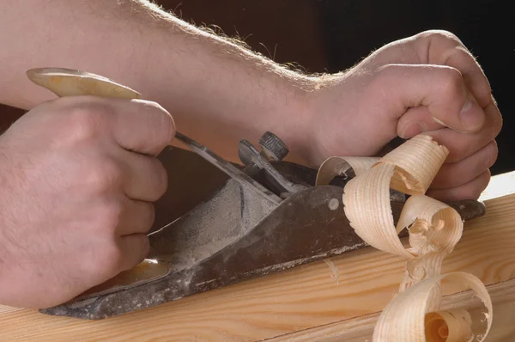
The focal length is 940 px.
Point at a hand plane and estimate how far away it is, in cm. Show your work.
Pixel: (227, 219)
Opposite edges: (45, 308), (484, 209)
Span in the image = √((484 − 45)² + (308 − 209)²) = 450 px
Real span ≈ 24.0 cm
Distance = focal length × real span ÷ span in the image = 940 × 24.0 ÷ 450 = 50.1 cm
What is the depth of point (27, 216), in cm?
48.1
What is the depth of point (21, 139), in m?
0.485
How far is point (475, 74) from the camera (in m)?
0.528
